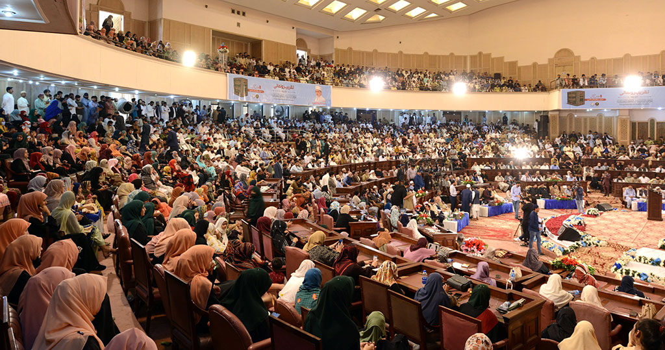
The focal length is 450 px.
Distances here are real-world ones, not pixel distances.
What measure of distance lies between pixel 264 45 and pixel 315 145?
25.9ft

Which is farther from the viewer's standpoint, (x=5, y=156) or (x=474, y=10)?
(x=474, y=10)

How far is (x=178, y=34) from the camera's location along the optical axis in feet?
69.8

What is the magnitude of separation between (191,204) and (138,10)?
15936 millimetres

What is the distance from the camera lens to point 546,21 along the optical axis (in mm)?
28938

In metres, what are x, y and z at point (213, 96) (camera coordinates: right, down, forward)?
(-5.12, -3.40, 19.52)

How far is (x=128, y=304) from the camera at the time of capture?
17.1 ft

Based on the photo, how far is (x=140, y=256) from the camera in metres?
4.87

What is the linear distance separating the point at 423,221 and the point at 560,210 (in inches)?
310

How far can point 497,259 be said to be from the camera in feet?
26.7

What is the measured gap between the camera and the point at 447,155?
78.7 ft

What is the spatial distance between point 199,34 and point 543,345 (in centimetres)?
2115

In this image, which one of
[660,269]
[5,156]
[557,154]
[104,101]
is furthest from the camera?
[557,154]

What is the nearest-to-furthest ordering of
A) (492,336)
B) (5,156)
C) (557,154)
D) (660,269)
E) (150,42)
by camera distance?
1. (492,336)
2. (5,156)
3. (660,269)
4. (150,42)
5. (557,154)

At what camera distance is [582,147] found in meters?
24.9

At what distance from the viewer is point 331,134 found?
22.6m

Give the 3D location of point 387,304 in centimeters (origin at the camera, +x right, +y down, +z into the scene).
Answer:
(59, 140, 488)

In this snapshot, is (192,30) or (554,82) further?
(554,82)

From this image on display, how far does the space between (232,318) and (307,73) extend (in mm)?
22294

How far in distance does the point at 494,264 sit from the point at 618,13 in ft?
90.0

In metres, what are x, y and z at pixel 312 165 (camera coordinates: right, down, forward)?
(-0.79, -0.39, 18.00)

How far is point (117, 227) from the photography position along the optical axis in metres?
5.89

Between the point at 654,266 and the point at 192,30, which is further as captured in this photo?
the point at 192,30
